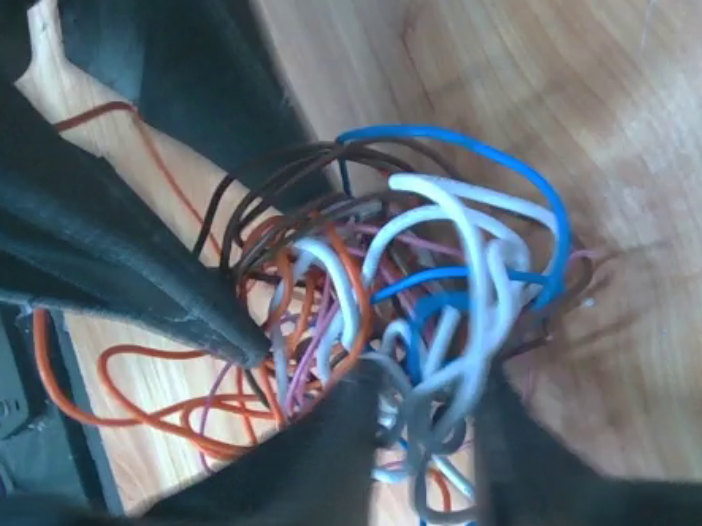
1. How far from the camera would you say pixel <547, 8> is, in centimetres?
The depth is 13.9 cm.
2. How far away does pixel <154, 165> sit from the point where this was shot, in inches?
Depth: 10.6 in.
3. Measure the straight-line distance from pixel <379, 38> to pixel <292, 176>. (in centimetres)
Estimated: 5.1 cm.
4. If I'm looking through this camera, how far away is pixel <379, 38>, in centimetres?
Pixel <379, 38> sits about 17.5 cm away.
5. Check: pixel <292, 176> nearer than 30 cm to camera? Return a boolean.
True
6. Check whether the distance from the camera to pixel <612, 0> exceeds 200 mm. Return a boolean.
False
